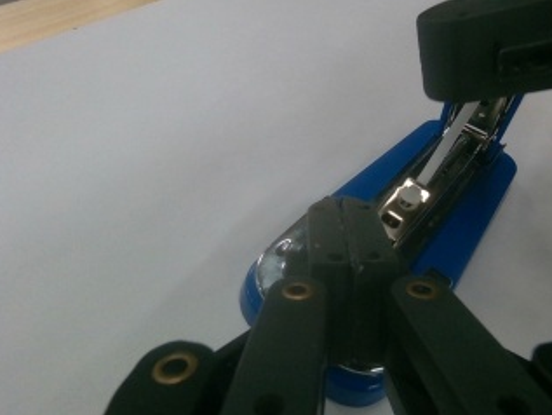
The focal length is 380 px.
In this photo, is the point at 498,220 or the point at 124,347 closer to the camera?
the point at 124,347

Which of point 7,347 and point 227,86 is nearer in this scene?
point 7,347

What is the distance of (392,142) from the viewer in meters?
0.186

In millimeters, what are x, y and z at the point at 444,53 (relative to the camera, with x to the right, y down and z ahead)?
(42, -39, 92)

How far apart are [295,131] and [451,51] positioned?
0.335 feet

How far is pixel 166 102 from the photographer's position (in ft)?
0.642

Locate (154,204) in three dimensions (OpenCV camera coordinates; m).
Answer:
(-0.048, -0.001, 0.154)

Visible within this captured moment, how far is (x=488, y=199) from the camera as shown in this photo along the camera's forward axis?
150 mm

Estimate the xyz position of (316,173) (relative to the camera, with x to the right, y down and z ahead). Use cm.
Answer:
(1.8, -1.5, 17.0)

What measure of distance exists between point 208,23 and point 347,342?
0.778 ft

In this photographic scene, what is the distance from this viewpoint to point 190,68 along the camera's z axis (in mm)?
215

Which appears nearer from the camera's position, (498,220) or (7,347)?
(7,347)

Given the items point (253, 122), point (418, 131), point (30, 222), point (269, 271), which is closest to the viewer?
point (269, 271)

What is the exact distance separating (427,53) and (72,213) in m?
0.136

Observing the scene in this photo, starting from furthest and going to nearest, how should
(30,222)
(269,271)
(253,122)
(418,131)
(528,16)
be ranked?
(253,122)
(418,131)
(30,222)
(269,271)
(528,16)

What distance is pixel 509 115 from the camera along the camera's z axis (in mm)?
156

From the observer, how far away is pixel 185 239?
0.474ft

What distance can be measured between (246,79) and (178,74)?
37 mm

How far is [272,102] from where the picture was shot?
0.658 feet

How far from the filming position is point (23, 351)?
11.7 centimetres

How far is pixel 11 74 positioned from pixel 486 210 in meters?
0.236

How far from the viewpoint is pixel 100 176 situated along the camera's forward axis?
162 mm
